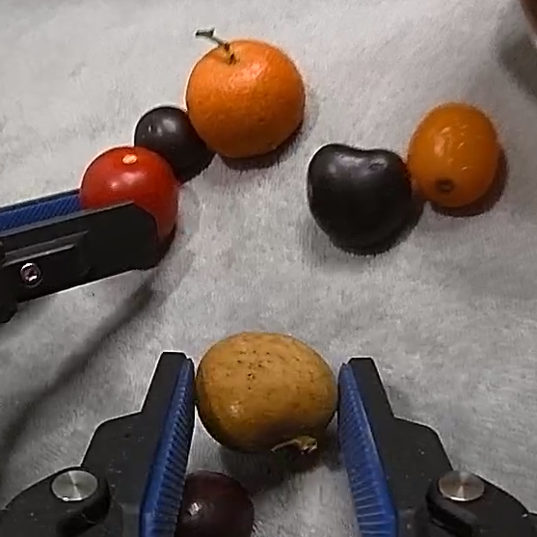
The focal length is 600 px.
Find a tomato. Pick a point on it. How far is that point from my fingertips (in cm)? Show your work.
Where the fingertips would meet: at (264, 387), depth ≈ 12.9 cm
Tomato: at (129, 174), depth ≈ 16.9 cm
Forward = object depth − fingertip depth = 16.9 − 12.9 = 4.0 cm
Right of the fingertips ≈ -3.9 cm
Down from the fingertips ≈ -5.1 cm
Distance = √(forward² + right² + down²) = √(4.0² + (-3.9)² + (-5.1)²) = 7.6 cm
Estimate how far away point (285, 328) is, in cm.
15.1
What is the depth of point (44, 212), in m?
0.180
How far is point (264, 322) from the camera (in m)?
0.154
